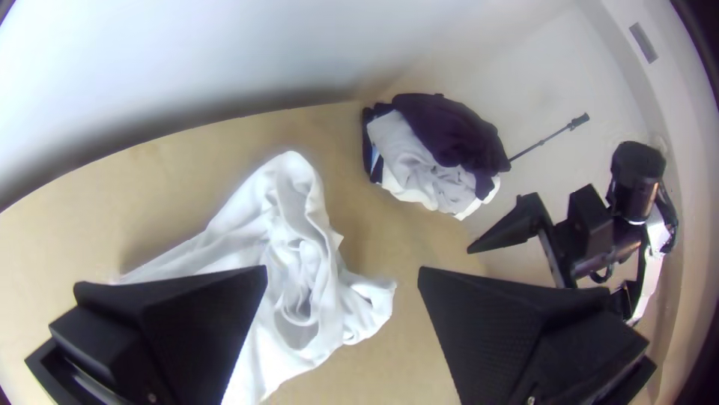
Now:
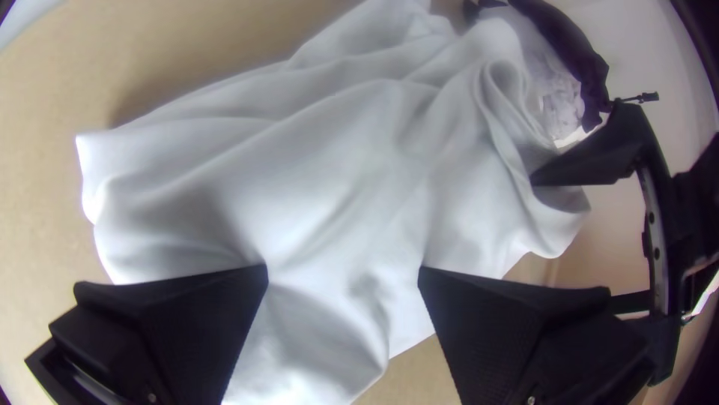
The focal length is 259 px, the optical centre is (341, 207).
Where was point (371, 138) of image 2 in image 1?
hidden
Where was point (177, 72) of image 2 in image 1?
[149, 240]
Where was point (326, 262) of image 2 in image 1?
hidden
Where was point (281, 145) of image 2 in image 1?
hidden
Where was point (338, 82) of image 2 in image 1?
[225, 248]
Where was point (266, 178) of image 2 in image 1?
hidden
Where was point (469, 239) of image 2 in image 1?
[304, 324]
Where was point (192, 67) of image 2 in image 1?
[156, 237]
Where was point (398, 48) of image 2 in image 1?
[256, 220]
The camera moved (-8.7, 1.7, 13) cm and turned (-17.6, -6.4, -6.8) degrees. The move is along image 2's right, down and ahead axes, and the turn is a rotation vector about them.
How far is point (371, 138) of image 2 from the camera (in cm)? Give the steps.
Same point in image 1: hidden, so can't triangulate
Estimated depth ≈ 11.0 cm
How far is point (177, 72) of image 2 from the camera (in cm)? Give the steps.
Same point in image 1: (149, 240)
Lens distortion: too large to triangulate
Estimated depth ≈ 11.0 cm
